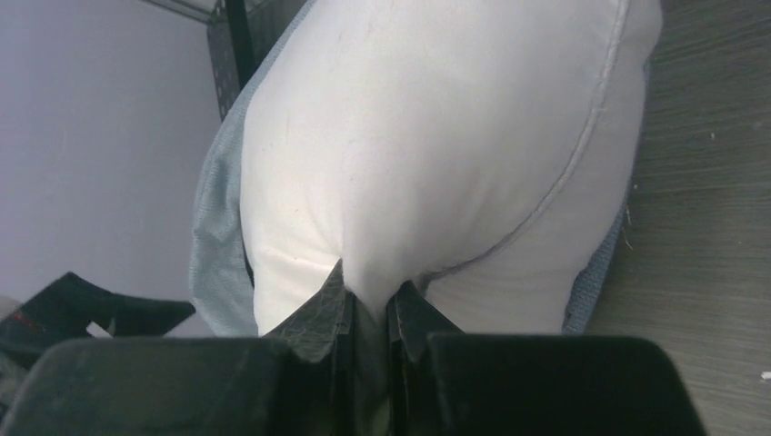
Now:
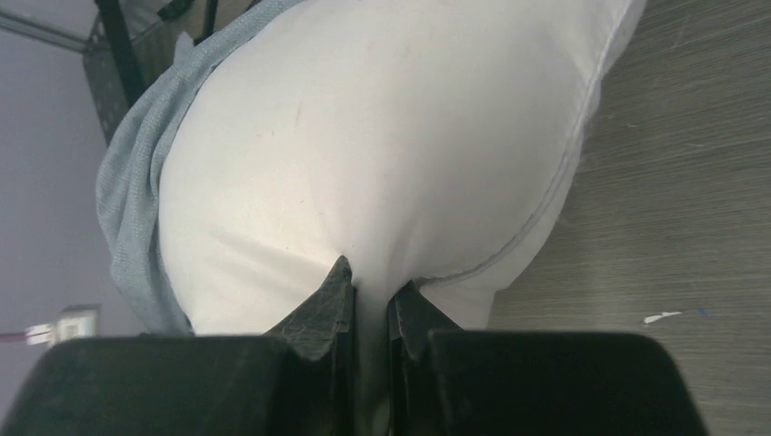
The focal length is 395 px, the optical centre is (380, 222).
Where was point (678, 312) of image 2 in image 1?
out of view
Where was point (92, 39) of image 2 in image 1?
[215, 11]
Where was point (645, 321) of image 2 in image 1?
[763, 376]
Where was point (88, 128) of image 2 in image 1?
[206, 94]
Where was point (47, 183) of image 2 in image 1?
[170, 141]
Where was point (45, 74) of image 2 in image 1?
[176, 44]
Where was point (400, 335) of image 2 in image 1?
on the gripper
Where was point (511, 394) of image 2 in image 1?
on the gripper
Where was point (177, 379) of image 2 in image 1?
on the gripper
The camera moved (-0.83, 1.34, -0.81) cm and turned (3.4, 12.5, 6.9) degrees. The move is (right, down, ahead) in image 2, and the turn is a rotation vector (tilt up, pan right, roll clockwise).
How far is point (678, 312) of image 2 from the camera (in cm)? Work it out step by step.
In image 1: out of view, so can't triangulate
Depth by eye ≈ 32.6 cm
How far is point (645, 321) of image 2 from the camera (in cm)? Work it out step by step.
In image 1: (763, 376)
Lens distortion: small
Corrected for the turn = (763, 376) rotated by (-3.4, -12.5, -6.9) degrees = (642, 340)
Parallax in y = 340 − 321 = 19 px
Pixels from centre = 340 − 222 = 118 px
Depth = (focal length × move down − pixels from centre × move ahead) ÷ parallax = (395 × 1.34 − 118 × (-0.81)) ÷ 19 = (529.3 − (-95.58)) ÷ 19 = 624.88 ÷ 19 = 32.9 cm
